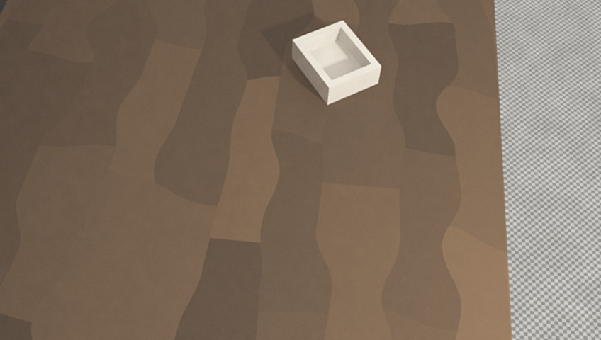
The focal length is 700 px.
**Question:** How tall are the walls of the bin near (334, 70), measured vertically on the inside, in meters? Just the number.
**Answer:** 0.02

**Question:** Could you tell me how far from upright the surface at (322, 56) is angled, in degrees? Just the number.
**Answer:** 90

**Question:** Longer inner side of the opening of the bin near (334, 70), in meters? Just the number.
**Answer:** 0.06

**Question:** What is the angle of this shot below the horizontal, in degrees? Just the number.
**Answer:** 56

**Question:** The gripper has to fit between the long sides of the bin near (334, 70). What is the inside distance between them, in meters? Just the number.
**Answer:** 0.05

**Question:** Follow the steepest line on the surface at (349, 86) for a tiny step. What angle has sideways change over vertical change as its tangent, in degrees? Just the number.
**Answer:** 0

